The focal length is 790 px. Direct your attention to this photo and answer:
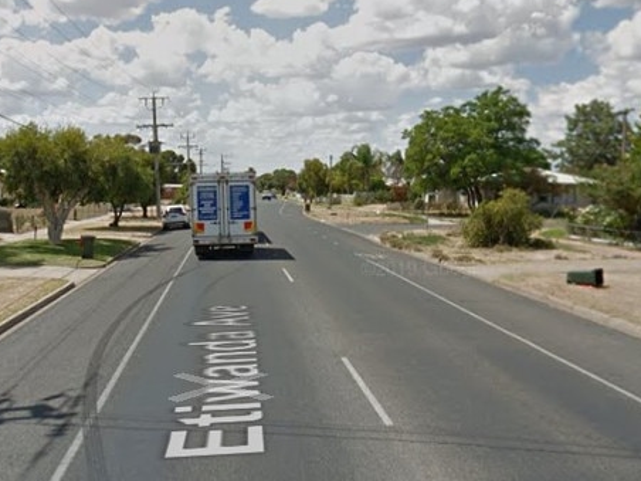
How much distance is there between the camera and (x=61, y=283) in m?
21.5

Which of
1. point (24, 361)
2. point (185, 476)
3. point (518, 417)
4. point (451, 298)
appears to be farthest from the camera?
point (451, 298)

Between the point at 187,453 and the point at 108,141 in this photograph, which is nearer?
the point at 187,453

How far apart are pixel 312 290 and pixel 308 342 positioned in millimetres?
7012

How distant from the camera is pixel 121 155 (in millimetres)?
40855

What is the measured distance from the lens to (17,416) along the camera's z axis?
880cm

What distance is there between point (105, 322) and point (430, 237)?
26.1m

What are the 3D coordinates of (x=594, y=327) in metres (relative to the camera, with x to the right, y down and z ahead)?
(5.22, 1.65, 15.07)

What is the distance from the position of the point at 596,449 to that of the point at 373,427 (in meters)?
2.17

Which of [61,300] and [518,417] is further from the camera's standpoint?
[61,300]

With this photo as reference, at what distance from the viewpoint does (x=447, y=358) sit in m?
11.7

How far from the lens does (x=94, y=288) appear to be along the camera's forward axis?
2097 cm

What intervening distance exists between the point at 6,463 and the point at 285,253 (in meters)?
24.2

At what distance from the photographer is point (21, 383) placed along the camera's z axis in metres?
10.4

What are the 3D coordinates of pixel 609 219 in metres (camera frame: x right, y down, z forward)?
(13.27, -0.98, 36.42)

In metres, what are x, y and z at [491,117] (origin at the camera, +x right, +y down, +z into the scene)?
(12.87, -9.29, 59.58)

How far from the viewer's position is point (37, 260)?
28.3 meters

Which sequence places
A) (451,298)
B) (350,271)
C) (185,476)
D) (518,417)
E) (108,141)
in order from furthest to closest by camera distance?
(108,141), (350,271), (451,298), (518,417), (185,476)

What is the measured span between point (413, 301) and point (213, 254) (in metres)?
14.0

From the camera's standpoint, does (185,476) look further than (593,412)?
No

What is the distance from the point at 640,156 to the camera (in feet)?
126

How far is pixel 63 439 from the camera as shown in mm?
7948

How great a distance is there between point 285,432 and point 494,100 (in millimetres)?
55482
